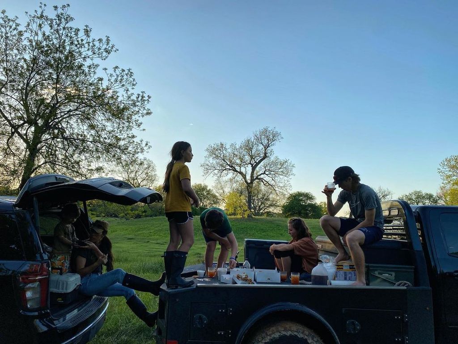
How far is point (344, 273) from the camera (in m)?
3.81
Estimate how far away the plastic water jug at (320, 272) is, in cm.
348.4
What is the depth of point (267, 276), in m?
3.67
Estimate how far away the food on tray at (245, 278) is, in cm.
354.3
